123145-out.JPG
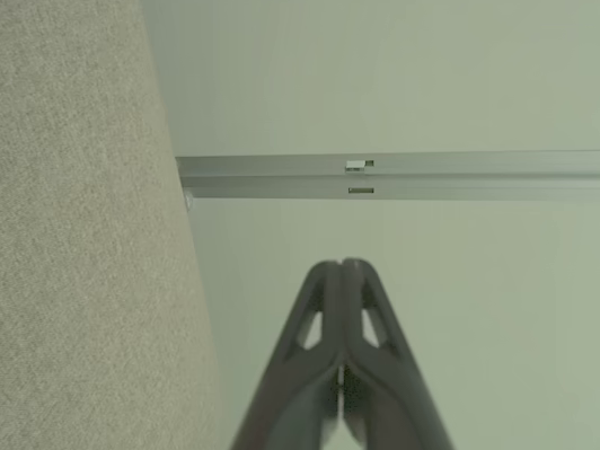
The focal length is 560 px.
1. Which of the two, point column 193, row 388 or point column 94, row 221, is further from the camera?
Point column 193, row 388.
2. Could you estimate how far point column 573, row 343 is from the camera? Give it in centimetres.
72.2 cm.
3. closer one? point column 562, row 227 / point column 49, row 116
Point column 49, row 116.
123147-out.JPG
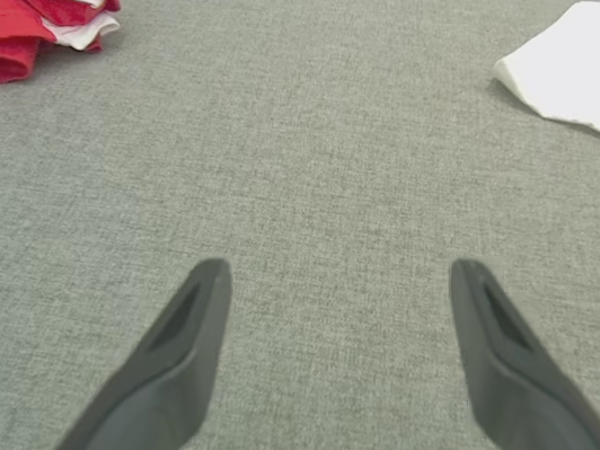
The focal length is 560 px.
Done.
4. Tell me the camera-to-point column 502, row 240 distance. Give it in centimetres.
18.8 cm.
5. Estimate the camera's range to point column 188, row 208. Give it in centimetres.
19.6 cm.
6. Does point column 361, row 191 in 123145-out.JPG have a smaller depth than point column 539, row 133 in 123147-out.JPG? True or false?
False.
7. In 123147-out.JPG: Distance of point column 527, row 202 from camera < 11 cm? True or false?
False.
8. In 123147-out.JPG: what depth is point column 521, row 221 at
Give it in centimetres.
19.5 cm.
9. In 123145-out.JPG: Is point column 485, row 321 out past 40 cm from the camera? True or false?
True.
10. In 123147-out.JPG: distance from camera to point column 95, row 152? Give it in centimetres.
21.5 cm.
